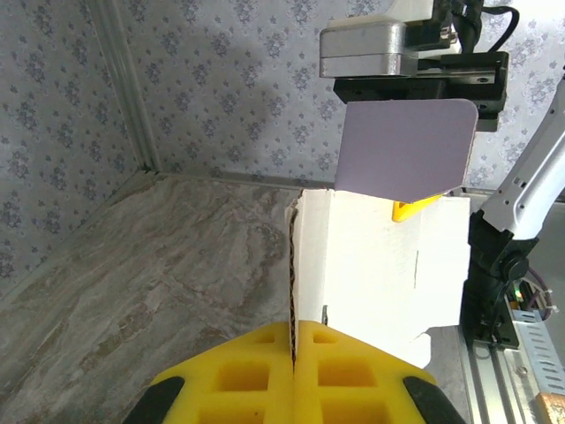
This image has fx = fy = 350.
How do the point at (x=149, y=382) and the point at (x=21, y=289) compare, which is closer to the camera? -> the point at (x=149, y=382)
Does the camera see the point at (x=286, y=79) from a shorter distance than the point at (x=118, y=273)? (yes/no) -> no
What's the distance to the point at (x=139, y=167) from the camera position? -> around 93.1 centimetres
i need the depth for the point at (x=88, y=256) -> around 64.7 centimetres
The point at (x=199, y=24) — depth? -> around 70.6 centimetres
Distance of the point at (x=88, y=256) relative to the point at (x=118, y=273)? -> around 8.7 centimetres
